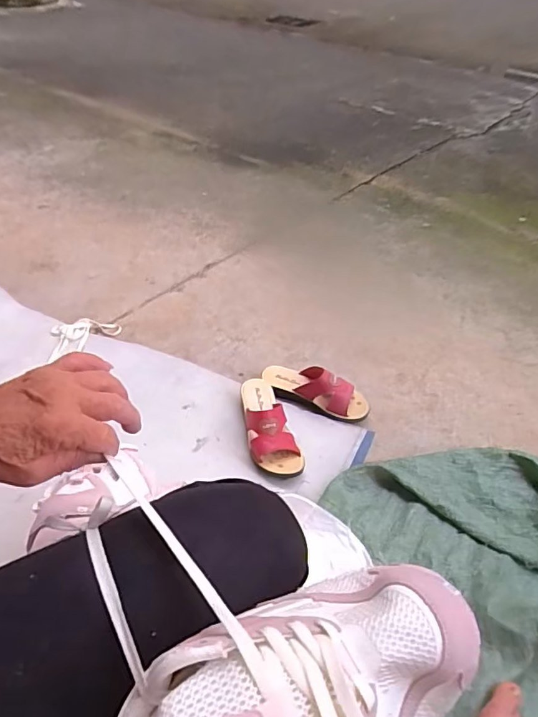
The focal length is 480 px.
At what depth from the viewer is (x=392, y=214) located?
1717 mm

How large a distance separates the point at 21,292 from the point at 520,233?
1551 millimetres

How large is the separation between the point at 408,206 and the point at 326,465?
1.24 meters

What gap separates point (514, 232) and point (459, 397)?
0.90m

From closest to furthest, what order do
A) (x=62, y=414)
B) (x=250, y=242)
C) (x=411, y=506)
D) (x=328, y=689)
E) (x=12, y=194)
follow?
(x=328, y=689) → (x=62, y=414) → (x=411, y=506) → (x=250, y=242) → (x=12, y=194)

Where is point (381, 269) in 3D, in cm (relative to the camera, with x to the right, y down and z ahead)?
(34.6, -27.3, 146.9)

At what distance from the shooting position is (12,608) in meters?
0.29

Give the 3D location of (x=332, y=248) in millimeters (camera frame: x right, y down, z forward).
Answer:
(206, -354, 1550)

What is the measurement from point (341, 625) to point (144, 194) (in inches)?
67.52

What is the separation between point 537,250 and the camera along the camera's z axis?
155.3 cm

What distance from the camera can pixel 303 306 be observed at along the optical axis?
4.212 feet

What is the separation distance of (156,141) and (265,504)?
216.3cm

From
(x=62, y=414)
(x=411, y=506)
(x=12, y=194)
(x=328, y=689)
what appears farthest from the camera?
(x=12, y=194)

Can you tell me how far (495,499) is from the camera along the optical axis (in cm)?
82.9

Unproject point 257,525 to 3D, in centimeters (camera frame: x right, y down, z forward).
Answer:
(-0.8, 11.5, 33.1)

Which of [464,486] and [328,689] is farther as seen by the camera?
[464,486]

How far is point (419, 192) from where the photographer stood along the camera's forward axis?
1839 mm

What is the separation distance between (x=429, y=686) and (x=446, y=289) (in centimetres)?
121.8

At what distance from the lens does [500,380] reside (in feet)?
3.52

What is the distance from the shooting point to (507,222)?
1668mm

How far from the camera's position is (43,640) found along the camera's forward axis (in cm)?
28.6

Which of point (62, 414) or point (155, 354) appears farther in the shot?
point (155, 354)
